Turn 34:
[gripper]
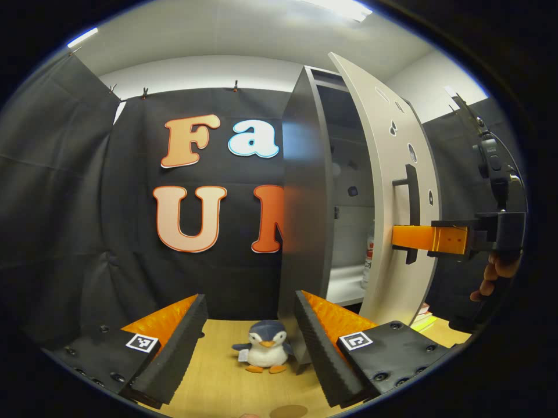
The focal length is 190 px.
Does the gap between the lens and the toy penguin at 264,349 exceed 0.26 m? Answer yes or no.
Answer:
yes
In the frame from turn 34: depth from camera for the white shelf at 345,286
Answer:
0.392 m
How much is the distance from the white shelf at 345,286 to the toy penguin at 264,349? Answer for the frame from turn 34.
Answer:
0.272 m
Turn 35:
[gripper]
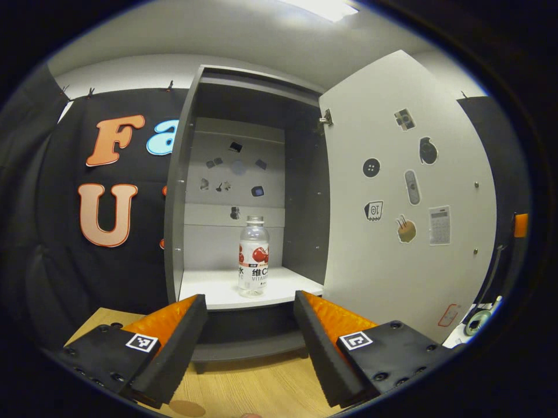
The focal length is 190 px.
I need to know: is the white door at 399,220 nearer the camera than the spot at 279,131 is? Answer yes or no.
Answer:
yes
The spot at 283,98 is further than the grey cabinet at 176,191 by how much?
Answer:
0.145 m
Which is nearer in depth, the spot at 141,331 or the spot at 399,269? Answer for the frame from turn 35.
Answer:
the spot at 141,331
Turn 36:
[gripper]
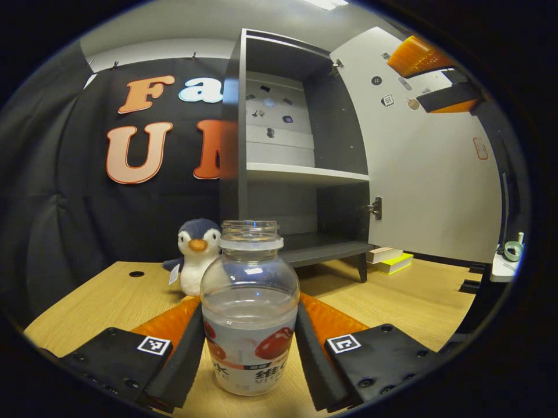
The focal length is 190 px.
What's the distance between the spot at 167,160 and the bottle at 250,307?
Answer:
0.713 m
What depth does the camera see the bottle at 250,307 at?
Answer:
0.086 m
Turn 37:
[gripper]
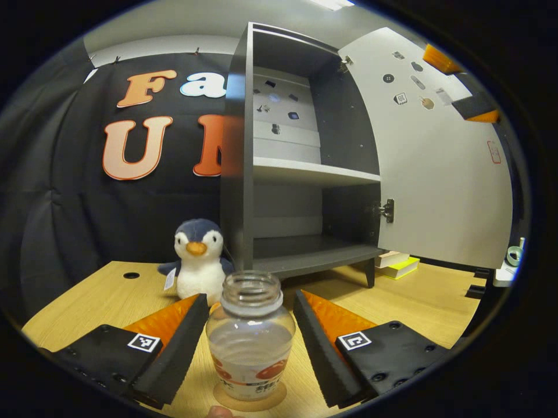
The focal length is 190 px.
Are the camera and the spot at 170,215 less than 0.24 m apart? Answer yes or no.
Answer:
no
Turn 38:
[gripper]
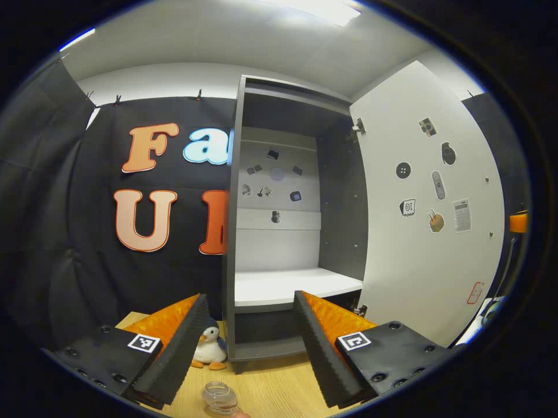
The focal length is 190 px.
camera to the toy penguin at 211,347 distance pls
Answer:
0.344 m
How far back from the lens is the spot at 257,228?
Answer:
0.612 m
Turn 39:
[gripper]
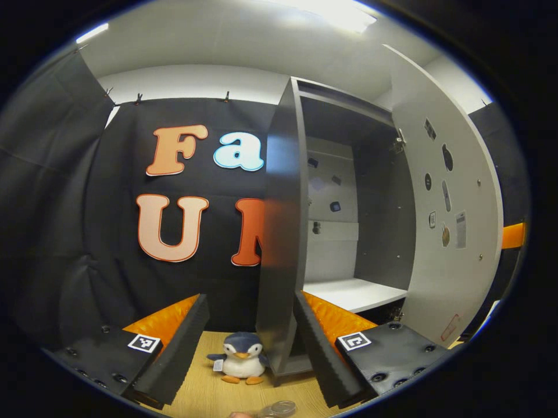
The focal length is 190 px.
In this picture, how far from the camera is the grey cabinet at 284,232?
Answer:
0.376 m
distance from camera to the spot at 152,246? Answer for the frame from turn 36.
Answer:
0.601 m
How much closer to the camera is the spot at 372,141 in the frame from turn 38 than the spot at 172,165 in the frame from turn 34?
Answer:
0.232 m
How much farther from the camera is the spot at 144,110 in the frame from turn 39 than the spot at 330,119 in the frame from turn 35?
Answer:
0.240 m
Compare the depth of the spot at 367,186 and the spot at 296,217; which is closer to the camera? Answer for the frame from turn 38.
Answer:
the spot at 367,186
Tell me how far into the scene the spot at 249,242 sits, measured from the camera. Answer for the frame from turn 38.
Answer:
0.608 m
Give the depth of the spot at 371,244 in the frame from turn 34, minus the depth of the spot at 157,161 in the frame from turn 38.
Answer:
-0.283 m
